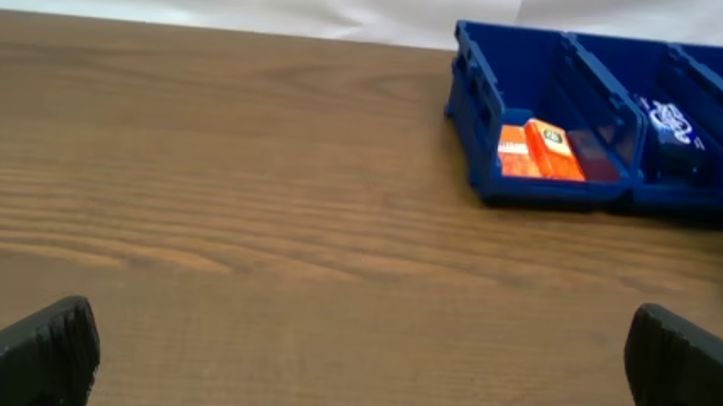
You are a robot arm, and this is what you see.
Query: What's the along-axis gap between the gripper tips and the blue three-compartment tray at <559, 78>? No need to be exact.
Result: approx. 373 millimetres
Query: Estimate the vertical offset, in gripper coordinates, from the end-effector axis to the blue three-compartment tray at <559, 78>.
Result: down by 91 millimetres
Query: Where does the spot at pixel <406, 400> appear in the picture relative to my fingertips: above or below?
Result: below
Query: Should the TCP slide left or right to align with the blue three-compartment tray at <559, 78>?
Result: right
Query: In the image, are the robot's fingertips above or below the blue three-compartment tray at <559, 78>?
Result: below
